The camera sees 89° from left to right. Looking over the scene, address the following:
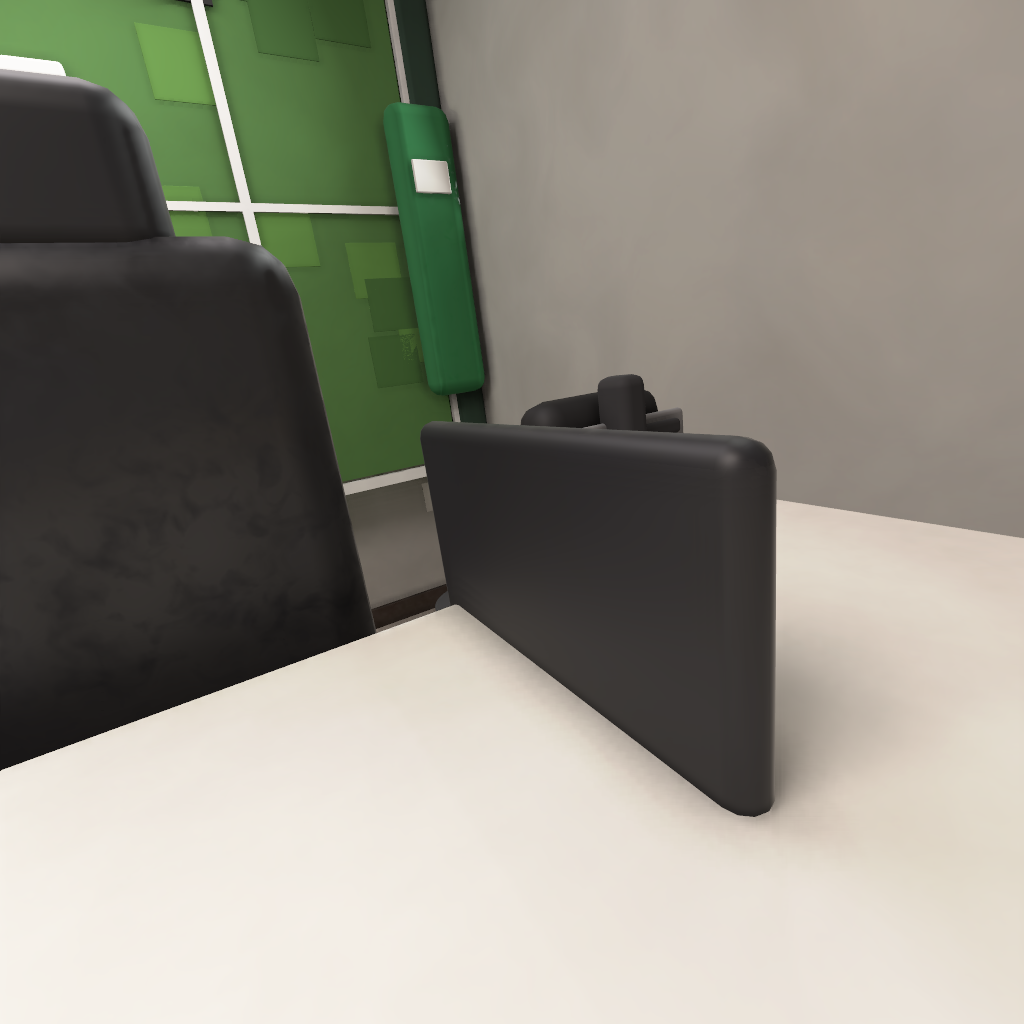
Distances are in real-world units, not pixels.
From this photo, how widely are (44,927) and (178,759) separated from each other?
107mm

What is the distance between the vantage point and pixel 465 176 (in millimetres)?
1816

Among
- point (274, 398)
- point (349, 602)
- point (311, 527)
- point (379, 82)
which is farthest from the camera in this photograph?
point (379, 82)

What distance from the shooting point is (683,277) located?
115.4cm

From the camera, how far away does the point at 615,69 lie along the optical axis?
3.843ft

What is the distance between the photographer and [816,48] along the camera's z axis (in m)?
0.833

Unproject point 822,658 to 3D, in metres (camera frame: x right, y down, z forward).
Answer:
(0.213, 0.100, 0.354)

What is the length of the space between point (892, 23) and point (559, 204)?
0.824m

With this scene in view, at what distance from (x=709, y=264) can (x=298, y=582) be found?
1035mm

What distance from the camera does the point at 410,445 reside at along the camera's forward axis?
2.000 meters

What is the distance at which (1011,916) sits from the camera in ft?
0.627

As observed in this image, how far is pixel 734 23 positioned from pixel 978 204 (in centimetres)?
55.9

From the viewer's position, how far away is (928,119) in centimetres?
73.9

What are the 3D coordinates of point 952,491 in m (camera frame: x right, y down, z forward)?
(0.704, -0.033, 0.824)

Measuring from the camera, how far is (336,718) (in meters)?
0.362

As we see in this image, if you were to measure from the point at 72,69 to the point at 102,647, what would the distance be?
1759 mm

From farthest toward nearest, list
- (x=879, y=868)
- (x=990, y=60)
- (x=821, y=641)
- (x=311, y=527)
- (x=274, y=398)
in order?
(x=990, y=60) > (x=311, y=527) > (x=274, y=398) > (x=821, y=641) > (x=879, y=868)

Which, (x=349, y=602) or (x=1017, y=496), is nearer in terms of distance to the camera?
(x=349, y=602)

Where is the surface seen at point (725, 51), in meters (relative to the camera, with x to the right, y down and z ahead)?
(0.396, -0.853, 0.955)

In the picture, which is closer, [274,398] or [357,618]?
[274,398]

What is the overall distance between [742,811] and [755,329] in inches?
40.08

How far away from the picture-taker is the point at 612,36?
115.6cm

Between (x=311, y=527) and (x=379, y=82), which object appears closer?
(x=311, y=527)
